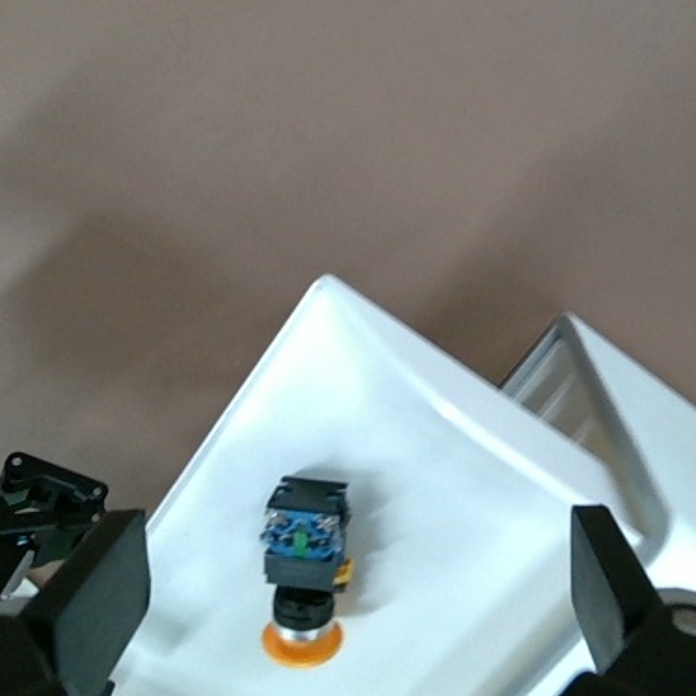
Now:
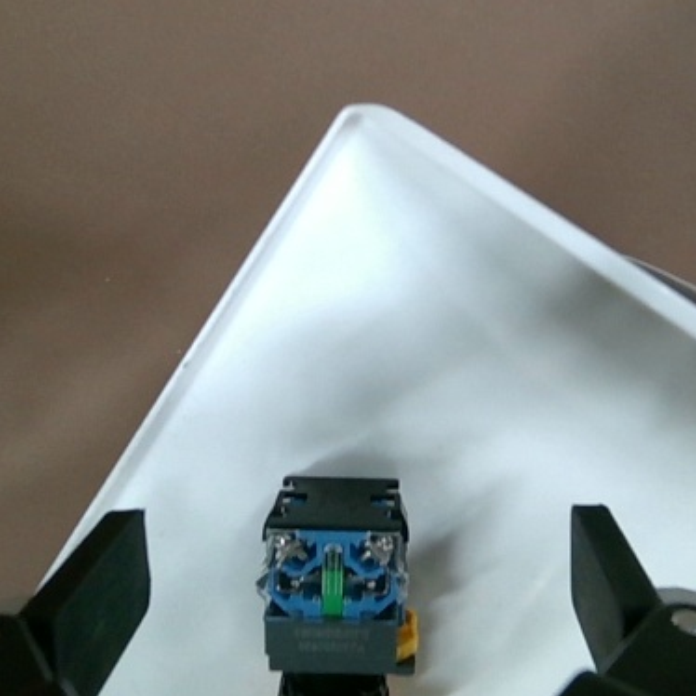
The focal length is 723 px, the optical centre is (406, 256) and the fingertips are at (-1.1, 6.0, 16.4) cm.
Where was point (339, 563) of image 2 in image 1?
[304, 529]
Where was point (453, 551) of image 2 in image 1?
[379, 527]
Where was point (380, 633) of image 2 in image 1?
[324, 569]
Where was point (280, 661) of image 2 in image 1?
[272, 578]
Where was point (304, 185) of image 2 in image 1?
[291, 322]
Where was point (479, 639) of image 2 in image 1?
[395, 579]
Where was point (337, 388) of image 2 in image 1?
[314, 429]
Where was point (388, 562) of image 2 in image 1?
[330, 531]
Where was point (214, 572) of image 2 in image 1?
[241, 526]
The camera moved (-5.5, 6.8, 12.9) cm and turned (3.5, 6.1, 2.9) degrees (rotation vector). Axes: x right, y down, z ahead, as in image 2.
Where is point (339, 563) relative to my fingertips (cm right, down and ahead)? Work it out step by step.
In image 1: (304, 529)
Lens distortion: small
With the camera's turn undone = (304, 529) rotated by (-3.5, -6.1, -2.9) degrees = (236, 594)
Shift in x = 236 − 339 = -103 px
Pixels from centre = 236 − 406 = -170 px
Depth = (focal length × move right − pixels from centre × move ahead) / shift = (723 × (-5.5) − (-170) × 12.9) / (-103) = (-3976.5 − (-2193)) / (-103) = -1783.5 / (-103) = 17.3 cm
Right of the camera = (x − centre x) × depth / focal length = (339 − 406) × 17.3 / 723 = -1.6 cm
Down from the camera = (y − centre y) × depth / focal length = (563 − 256) × 17.3 / 723 = 7.3 cm
Offset = (right, down, depth) − fingertips = (-1.6, 7.3, 17.3) − (-1.1, 6.0, 16.4) = (-0.5, 1.3, 0.9) cm
Between the fingers? maybe
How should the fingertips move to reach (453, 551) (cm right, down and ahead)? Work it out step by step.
In image 1: (379, 527)
Lens distortion: small
With the camera's turn undone = (379, 527) rotated by (-3.5, -6.1, -2.9) degrees = (315, 584)
Shift in x = 315 − 453 = -138 px
Pixels from centre = 315 − 406 = -91 px
Depth = (focal length × move right − pixels from centre × move ahead) / shift = (723 × (-5.5) − (-91) × 12.9) / (-138) = (-3976.5 − (-1173.9)) / (-138) = -2802.6 / (-138) = 20.3 cm
Right of the camera = (x − centre x) × depth / focal length = (453 − 406) × 20.3 / 723 = 1.3 cm
Down from the camera = (y − centre y) × depth / focal length = (551 − 256) × 20.3 / 723 = 8.3 cm
Offset = (right, down, depth) − fingertips = (1.3, 8.3, 20.3) − (-1.1, 6.0, 16.4) = (2.4, 2.3, 3.9) cm
Between the fingers? no
